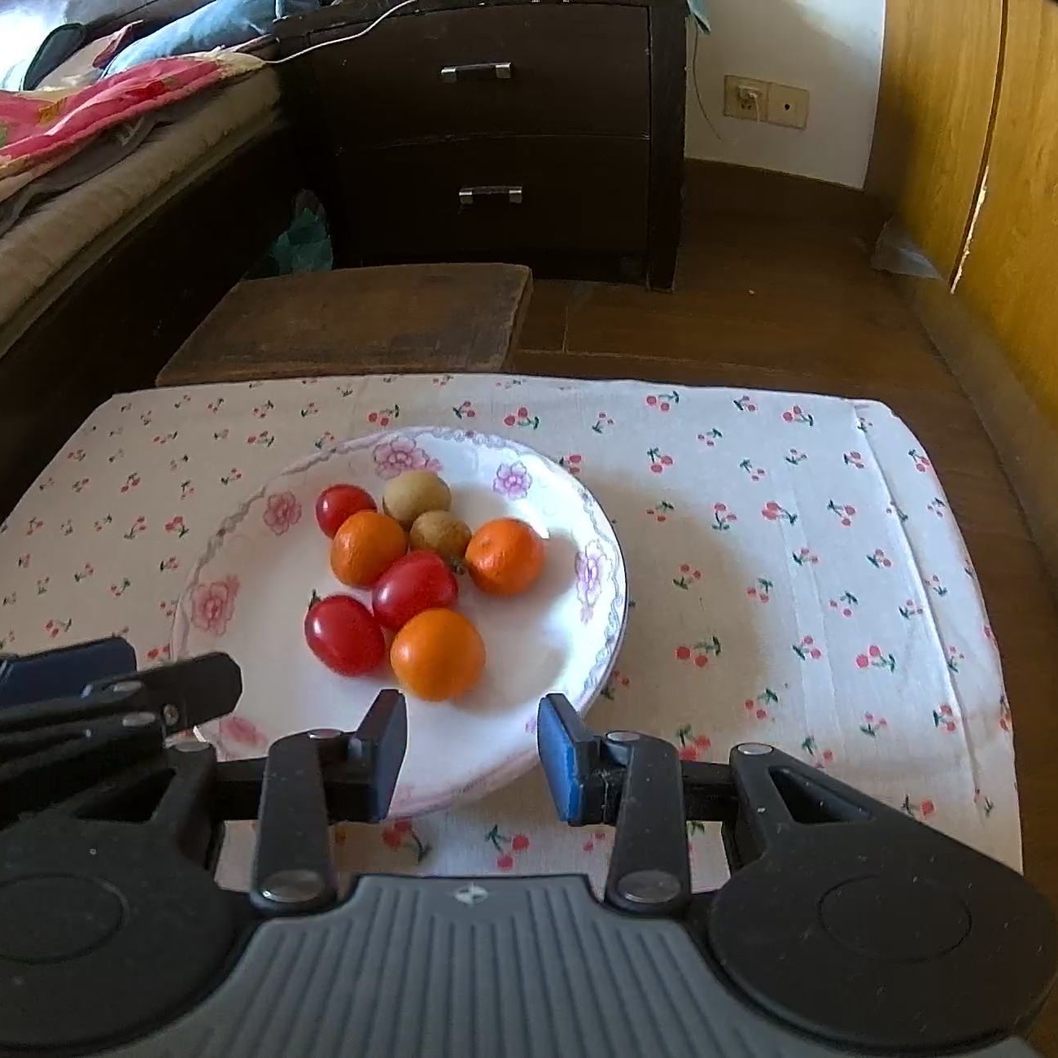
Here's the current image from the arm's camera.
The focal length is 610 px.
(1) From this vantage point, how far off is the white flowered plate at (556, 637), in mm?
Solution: 237 mm
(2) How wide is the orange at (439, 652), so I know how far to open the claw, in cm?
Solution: 3.4 cm
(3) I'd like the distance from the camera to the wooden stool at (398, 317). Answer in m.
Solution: 0.418 m
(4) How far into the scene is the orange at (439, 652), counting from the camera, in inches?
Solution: 8.5 in
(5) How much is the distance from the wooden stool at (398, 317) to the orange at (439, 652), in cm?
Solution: 29.7 cm
